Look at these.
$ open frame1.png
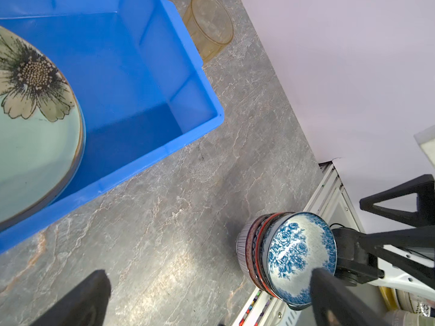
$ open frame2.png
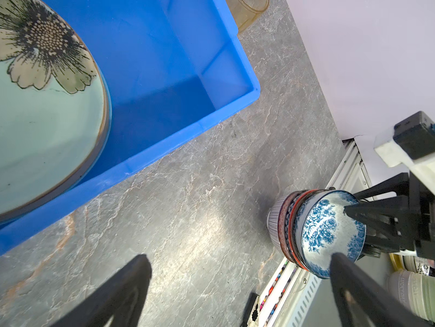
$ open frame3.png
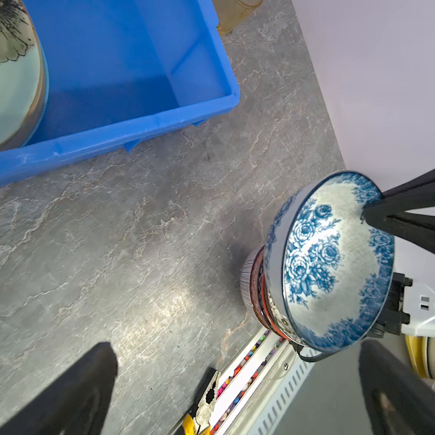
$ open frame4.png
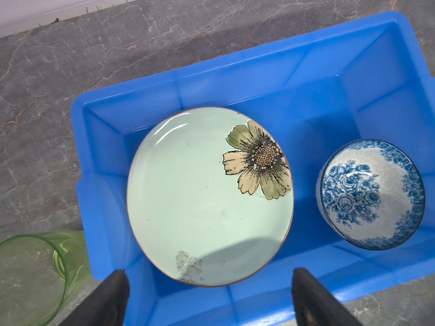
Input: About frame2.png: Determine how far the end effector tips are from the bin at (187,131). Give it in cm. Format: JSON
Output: {"result_cm": 12.4}
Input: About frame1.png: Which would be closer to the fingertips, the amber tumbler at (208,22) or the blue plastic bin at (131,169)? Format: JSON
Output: {"result": "blue plastic bin"}
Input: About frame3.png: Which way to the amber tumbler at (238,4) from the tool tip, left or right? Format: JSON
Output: {"result": "right"}
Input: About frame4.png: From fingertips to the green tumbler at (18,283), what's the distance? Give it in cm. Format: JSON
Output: {"result_cm": 20.4}
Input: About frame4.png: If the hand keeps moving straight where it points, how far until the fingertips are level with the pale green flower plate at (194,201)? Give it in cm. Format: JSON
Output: {"result_cm": 14.8}
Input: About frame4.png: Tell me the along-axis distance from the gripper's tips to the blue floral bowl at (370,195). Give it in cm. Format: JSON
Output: {"result_cm": 16.1}
